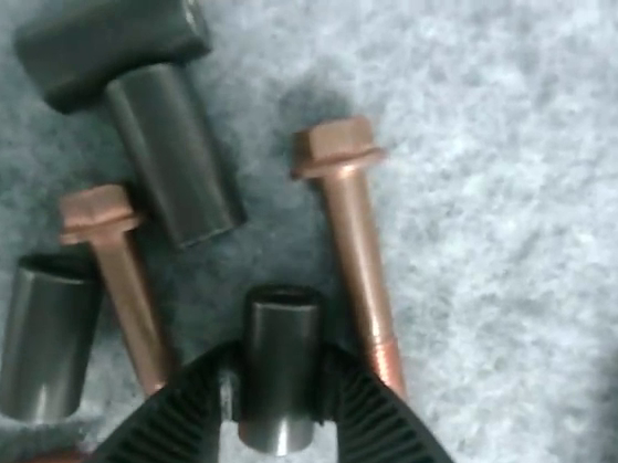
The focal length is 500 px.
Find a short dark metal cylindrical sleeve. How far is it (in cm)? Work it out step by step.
Location: (56, 292)
Opposite edges: (36, 421), (63, 255)
Span in the image = √((63 − 36)² + (421 − 255)²) = 168 px
Actual span ≈ 3.7 cm
Distance from the camera = focal length × actual span / span in the image = 500 × 3.7 / 168 = 11.0 cm
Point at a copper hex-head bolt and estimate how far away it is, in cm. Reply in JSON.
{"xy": [334, 149], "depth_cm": 9.5}
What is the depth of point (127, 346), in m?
0.110
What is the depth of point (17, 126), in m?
0.109
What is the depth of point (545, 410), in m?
0.121
